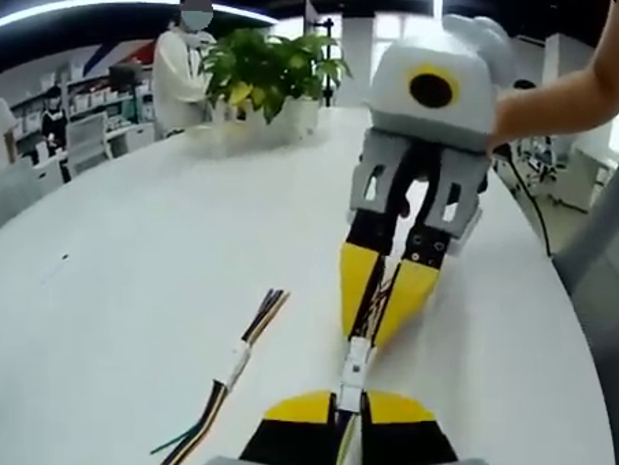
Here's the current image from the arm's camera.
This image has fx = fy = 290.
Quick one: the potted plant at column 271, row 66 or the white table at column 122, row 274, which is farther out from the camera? The potted plant.
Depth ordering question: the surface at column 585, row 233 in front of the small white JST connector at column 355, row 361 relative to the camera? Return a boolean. False
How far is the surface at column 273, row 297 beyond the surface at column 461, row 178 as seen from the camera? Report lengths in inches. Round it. ~3 inches.
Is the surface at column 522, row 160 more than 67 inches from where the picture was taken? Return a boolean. True
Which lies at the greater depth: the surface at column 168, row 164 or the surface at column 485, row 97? The surface at column 168, row 164.
